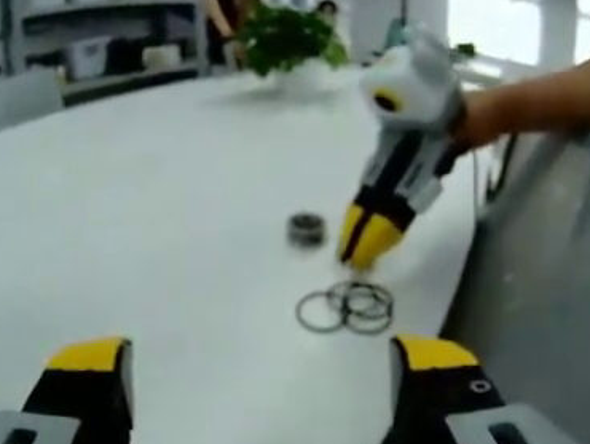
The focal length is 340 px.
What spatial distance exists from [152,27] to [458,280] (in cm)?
311.8

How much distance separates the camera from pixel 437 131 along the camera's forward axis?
260mm

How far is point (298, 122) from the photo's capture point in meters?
0.763

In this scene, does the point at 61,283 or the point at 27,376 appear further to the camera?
the point at 61,283

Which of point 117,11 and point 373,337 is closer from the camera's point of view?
point 373,337

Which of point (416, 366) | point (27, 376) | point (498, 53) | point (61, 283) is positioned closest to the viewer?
point (416, 366)

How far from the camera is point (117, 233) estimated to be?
0.355 metres

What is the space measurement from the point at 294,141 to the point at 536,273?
0.494 m

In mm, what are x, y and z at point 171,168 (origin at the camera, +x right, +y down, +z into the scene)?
(-199, -85, 518)

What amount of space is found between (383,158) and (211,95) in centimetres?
88.3

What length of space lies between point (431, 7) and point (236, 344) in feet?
18.621

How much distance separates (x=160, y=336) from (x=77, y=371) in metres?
0.179

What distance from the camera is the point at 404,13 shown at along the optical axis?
1.902 m

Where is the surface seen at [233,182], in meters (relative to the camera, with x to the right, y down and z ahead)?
(-0.088, -0.056, 0.479)

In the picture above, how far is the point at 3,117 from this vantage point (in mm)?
821

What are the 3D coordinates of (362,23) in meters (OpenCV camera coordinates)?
(1.171, -3.104, 4.691)

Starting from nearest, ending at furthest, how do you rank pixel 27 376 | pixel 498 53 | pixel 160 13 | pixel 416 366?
pixel 416 366 → pixel 27 376 → pixel 160 13 → pixel 498 53

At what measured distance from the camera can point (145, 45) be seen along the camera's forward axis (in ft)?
7.908

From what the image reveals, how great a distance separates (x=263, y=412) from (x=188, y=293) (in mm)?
133

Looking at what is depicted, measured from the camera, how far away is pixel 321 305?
0.289 meters

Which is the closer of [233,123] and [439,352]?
[439,352]

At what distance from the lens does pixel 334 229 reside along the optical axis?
391 mm

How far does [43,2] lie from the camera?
1264 millimetres
